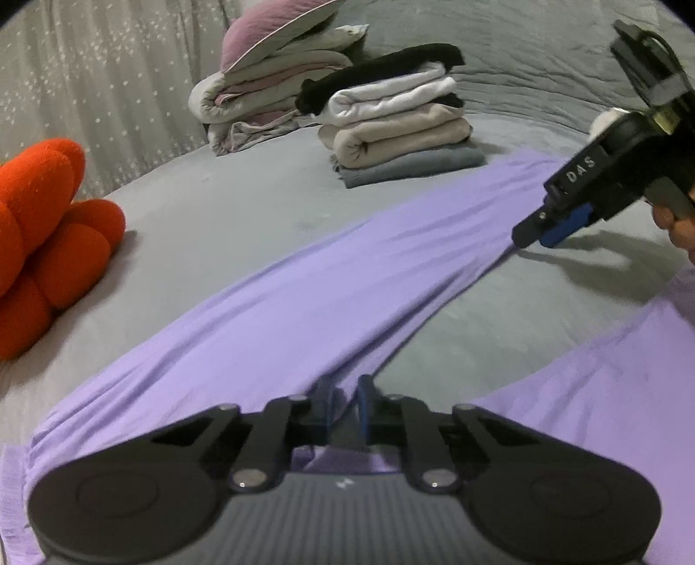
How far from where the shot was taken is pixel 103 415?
0.16m

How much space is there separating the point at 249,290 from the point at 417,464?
20.5 centimetres

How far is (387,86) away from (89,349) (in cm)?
42.8

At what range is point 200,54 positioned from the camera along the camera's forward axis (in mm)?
1526

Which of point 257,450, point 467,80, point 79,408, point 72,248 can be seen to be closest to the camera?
point 257,450

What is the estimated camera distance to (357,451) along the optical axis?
0.13 metres

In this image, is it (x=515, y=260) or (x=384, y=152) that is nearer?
(x=515, y=260)

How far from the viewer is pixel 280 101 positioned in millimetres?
779

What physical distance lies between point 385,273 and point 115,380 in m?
0.21

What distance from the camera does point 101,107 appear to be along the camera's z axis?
1.29 m

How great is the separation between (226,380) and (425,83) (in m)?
0.40

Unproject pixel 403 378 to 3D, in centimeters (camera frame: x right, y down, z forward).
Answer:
(2.9, 3.6, 16.0)

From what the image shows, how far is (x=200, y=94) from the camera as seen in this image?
0.69m

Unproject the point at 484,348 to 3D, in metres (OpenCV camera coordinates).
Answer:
(0.075, 0.022, 0.162)

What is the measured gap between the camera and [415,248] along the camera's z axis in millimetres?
247

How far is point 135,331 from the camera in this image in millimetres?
237

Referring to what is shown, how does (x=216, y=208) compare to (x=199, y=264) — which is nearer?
(x=199, y=264)

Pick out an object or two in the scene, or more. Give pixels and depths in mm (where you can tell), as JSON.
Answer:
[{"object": "starred curtain", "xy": [87, 65]}, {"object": "pink pillow", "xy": [262, 30]}, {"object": "grey bedspread", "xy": [217, 217], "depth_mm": 394}, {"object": "orange plush cushion", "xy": [44, 231]}]
